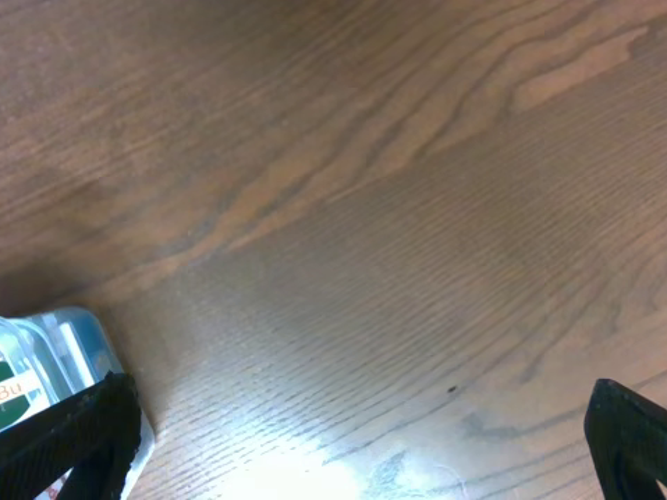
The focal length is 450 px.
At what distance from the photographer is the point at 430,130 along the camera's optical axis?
1.017 ft

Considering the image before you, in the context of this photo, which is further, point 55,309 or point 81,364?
point 55,309

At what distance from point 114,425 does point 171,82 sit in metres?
0.262

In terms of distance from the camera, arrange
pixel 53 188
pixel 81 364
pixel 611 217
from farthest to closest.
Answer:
1. pixel 611 217
2. pixel 53 188
3. pixel 81 364

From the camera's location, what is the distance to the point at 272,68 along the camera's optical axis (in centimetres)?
30.3

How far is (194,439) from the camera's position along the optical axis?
1.020 ft

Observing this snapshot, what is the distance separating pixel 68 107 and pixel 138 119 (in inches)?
1.70

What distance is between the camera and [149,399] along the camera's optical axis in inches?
12.13

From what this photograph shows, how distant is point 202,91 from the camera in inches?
11.86

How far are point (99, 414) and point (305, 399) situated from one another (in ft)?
0.792

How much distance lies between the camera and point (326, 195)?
30.8cm

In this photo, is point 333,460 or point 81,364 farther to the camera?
point 333,460

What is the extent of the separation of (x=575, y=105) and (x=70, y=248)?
0.361m

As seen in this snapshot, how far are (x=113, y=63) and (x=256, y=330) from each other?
197 millimetres

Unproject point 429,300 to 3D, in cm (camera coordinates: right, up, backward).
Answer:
(6.8, -3.5, -31.5)

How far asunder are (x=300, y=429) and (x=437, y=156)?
0.212m

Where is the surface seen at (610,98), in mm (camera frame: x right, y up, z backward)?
(203, 111, -316)

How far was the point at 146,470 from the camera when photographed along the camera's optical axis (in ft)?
1.019

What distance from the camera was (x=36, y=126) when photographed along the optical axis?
0.974ft

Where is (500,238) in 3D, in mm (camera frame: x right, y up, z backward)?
(120, 8, -316)

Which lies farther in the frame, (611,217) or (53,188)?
(611,217)

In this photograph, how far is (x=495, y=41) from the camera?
310mm

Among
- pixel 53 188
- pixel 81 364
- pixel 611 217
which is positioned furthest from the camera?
pixel 611 217
